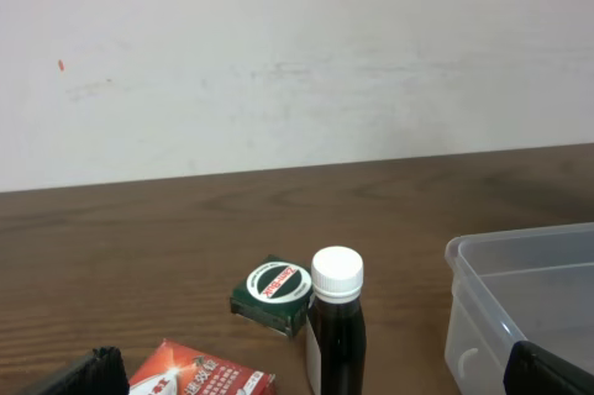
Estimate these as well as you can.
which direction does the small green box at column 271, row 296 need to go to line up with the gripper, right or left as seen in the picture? Right
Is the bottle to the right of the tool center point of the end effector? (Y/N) Y
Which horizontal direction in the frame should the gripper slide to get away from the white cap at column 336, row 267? Left
